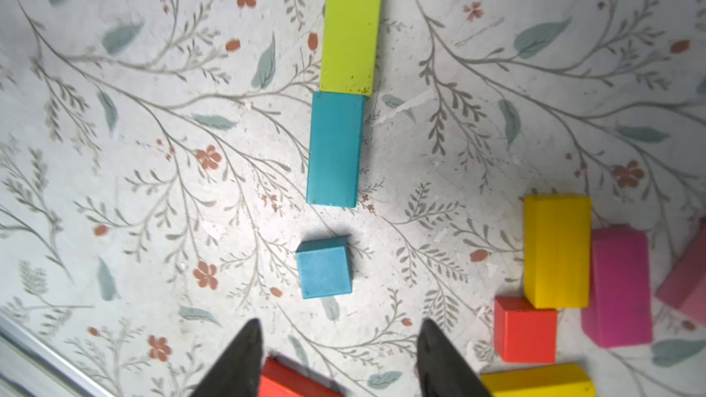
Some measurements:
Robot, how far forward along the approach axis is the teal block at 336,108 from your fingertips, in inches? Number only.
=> 3.8
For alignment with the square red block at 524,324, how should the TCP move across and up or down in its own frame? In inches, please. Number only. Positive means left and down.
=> -4.1, 2.4
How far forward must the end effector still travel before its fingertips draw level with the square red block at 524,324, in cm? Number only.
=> 5.0
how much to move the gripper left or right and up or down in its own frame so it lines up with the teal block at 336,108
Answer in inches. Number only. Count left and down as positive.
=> 0.2, -1.7
